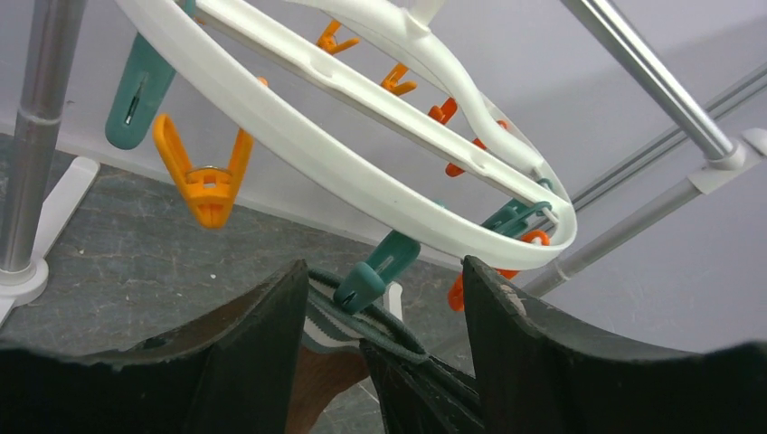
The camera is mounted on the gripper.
Input: Estimate how much forward motion is left before the fingertips come level with the orange clip at 536,234. Reply in plain English.
Output: Around 2.3 inches to go.
Input: If I wanted my jaws lined up with the orange clip at 536,234, how far would I slide sideways? Reply in plain English.
Output: 3.5 inches right or so.
